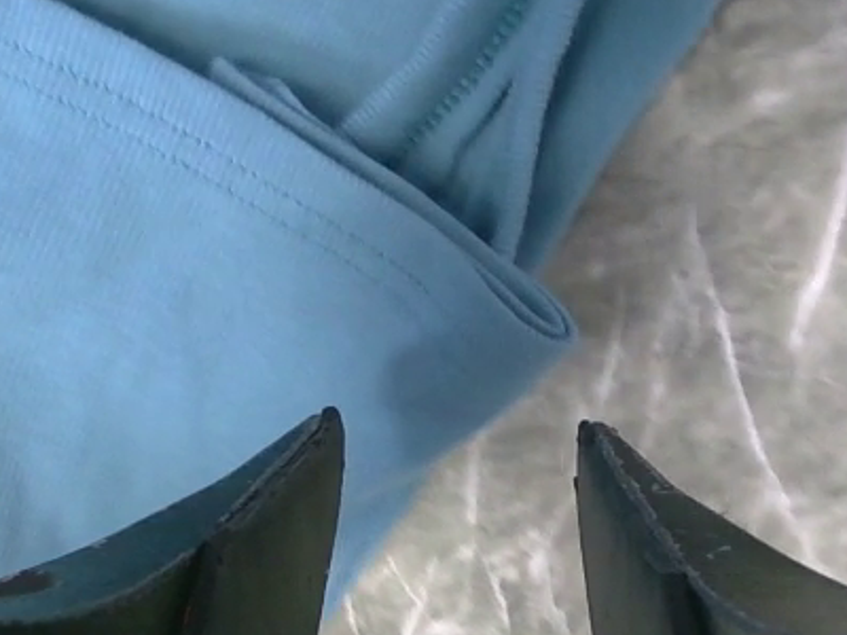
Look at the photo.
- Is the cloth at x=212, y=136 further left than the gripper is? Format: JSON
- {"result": true}
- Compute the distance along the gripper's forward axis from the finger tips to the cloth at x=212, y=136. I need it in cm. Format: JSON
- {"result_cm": 4.5}
